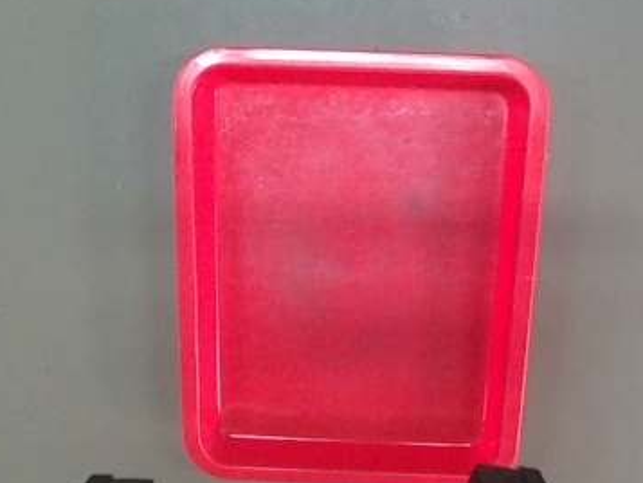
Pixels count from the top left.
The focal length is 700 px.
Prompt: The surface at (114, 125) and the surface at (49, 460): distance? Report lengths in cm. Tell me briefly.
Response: Just about 29.1 cm.

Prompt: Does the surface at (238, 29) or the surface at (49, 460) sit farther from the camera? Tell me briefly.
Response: I think the surface at (49, 460).

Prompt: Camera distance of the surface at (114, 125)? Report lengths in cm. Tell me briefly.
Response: 53.8 cm, roughly.

